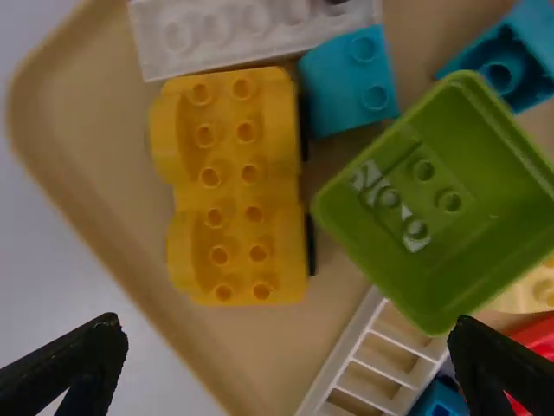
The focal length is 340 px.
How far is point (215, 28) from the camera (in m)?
0.139
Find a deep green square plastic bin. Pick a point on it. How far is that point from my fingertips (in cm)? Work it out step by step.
Where the fingertips would meet: pixel (286, 334), depth ~ 9.5 cm
Deep green square plastic bin: pixel (485, 235), depth ~ 12.4 cm
Forward = object depth - fingertip depth = 12.4 - 9.5 = 2.9 cm
Right of the fingertips ~ 7.4 cm
Down from the fingertips ~ -2.6 cm
Total distance = sqrt(forward**2 + right**2 + down**2) = sqrt(2.9**2 + 7.4**2 + (-2.6)**2) = 8.4 cm
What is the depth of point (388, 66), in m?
0.119
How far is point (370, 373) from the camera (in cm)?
16.7
